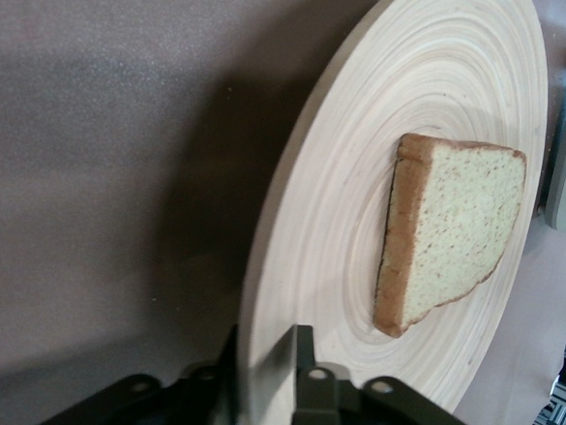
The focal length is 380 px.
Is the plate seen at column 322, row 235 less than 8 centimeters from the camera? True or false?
false
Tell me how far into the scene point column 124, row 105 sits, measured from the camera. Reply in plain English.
The range from the camera to point column 124, row 105 is 12.0 centimeters.
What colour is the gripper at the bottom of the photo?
The gripper is black.
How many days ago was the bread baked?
The photo can't show when the bread was baked.
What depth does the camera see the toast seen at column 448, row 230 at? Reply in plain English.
Looking through the camera, the toast seen at column 448, row 230 is about 20.9 centimeters away.
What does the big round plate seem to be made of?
Wood or bamboo
